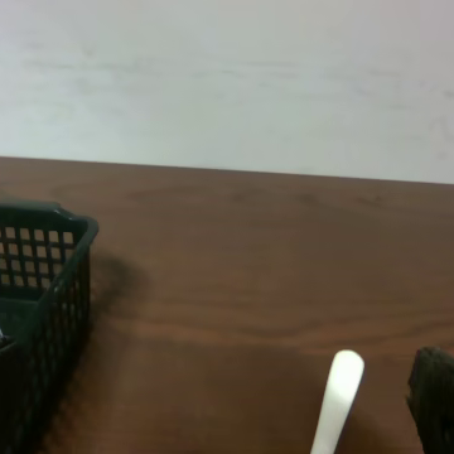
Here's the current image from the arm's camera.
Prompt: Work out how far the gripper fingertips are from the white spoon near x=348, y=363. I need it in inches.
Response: 9.9 inches from the fingertips.

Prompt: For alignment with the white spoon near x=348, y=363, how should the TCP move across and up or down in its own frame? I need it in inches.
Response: It's 4.0 inches right and 6.1 inches down.

